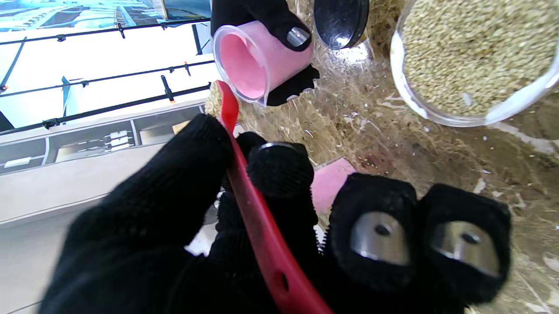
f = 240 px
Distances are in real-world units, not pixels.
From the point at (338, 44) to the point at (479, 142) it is 18.1 cm.
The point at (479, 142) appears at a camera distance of 20.7 cm.
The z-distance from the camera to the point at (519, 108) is 11.0 cm.
